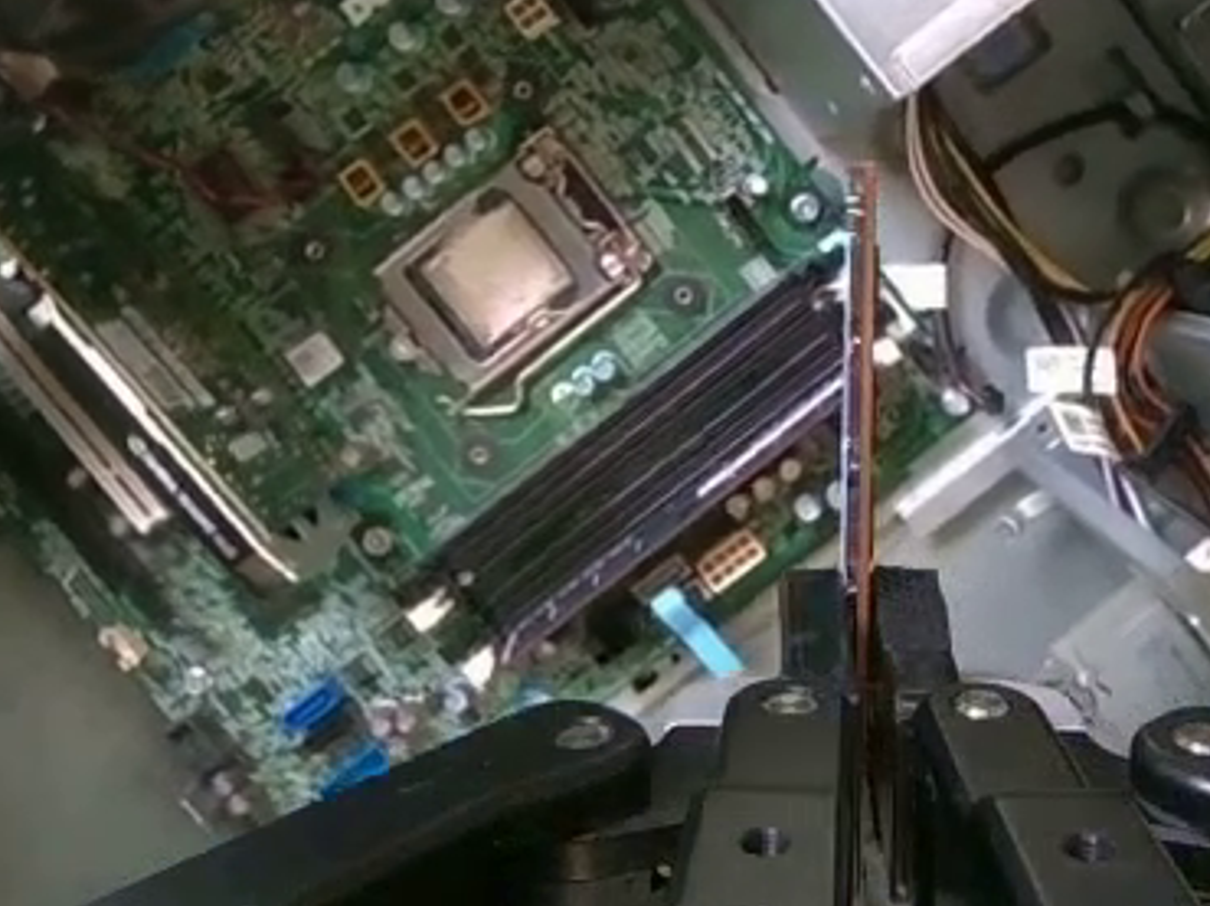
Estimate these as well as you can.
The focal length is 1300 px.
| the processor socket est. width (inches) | 2.7 |
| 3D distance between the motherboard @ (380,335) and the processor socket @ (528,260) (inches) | 1.9 |
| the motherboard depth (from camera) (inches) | 14.7 |
